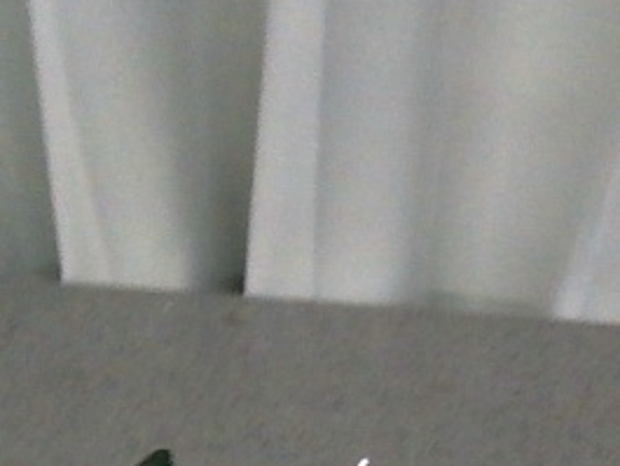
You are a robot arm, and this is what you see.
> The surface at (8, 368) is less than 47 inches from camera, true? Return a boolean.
True
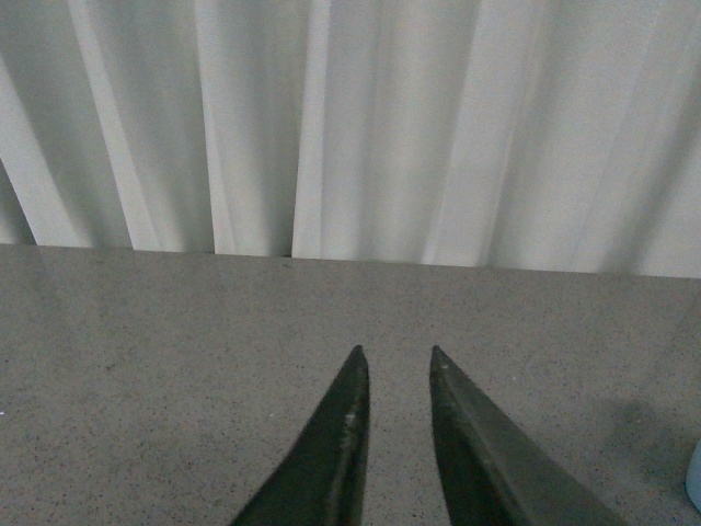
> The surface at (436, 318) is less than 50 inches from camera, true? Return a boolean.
True
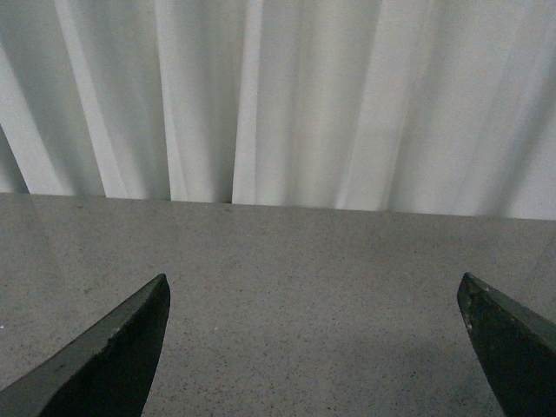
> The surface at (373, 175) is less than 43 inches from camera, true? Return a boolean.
True
